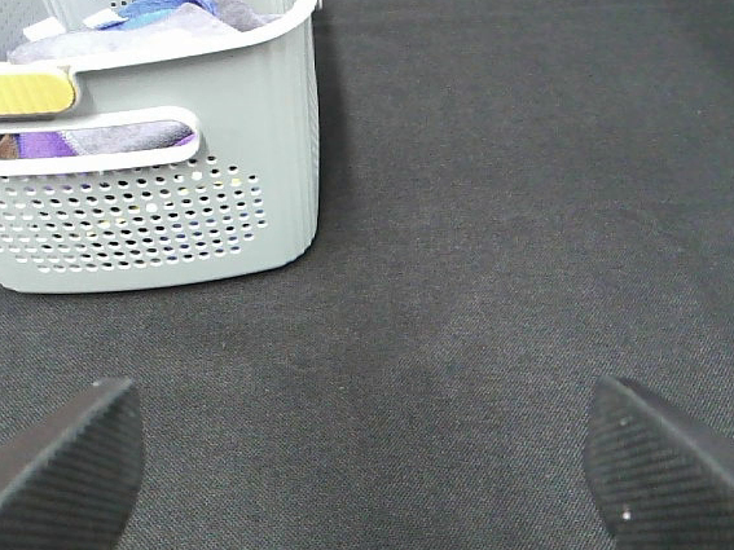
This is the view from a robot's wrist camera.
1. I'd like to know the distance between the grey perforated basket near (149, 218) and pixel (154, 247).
About 2.9 cm
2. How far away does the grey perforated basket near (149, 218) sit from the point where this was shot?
About 36.7 cm
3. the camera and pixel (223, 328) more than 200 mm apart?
Yes
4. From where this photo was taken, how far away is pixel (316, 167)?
About 42.6 cm
